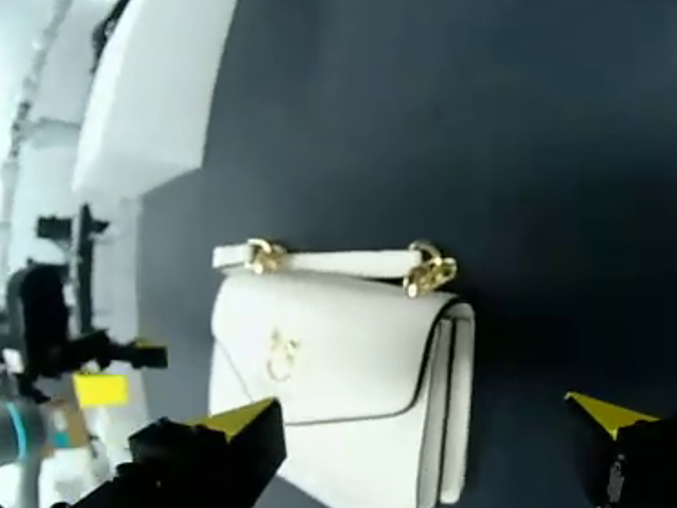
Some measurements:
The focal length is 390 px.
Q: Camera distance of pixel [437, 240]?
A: It's roughly 228 mm from the lens.
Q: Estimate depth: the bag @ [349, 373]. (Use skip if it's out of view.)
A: Looks like 192 mm.
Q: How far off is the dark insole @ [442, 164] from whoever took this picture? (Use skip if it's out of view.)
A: skip
